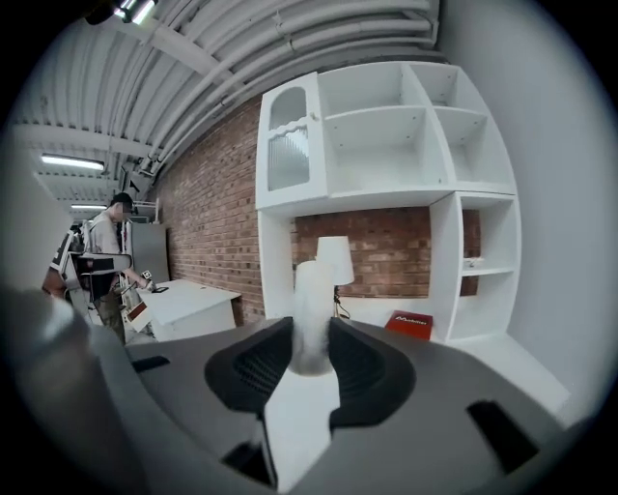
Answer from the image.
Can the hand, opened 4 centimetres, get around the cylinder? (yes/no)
yes
